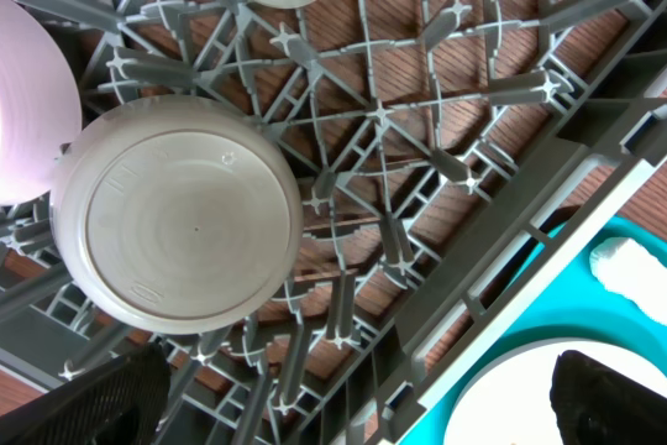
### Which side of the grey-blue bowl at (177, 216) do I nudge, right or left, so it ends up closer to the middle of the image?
left

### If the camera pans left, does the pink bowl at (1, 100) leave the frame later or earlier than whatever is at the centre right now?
later

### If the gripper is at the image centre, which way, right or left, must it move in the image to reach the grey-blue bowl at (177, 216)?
left

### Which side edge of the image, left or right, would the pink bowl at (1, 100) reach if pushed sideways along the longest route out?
right

